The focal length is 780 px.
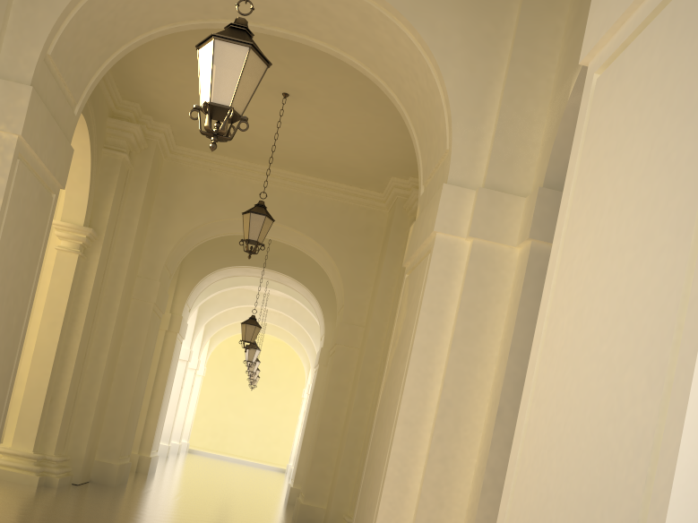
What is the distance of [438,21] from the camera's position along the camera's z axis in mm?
7309

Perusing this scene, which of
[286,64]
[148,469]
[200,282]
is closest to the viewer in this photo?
[286,64]

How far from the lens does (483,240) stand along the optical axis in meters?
6.82

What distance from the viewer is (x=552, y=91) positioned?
7153 mm

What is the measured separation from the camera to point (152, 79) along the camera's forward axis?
12733 millimetres

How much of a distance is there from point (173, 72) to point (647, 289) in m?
10.8

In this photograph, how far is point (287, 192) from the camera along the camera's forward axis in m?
15.7

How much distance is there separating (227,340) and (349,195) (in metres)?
27.0

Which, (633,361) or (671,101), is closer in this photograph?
(633,361)

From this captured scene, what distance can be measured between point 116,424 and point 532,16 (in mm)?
10532

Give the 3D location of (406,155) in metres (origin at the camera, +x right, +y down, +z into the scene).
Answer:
(0.94, -1.72, 13.62)

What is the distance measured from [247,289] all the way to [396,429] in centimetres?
2271

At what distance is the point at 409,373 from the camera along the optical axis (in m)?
6.62

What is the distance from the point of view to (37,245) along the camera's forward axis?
7.59 meters

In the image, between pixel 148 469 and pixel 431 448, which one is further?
pixel 148 469

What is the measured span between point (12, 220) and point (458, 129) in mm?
3939

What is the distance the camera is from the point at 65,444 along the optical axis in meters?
13.0

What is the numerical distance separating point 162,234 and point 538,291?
33.3 ft

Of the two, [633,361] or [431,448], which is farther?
[431,448]

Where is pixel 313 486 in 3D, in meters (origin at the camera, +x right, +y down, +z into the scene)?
(-0.67, 4.26, 14.51)

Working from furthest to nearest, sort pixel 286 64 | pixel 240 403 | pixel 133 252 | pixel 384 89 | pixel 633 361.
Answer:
1. pixel 240 403
2. pixel 133 252
3. pixel 286 64
4. pixel 384 89
5. pixel 633 361

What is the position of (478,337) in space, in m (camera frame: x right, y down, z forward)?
(1.09, 0.64, 6.65)

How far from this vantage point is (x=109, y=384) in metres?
14.3
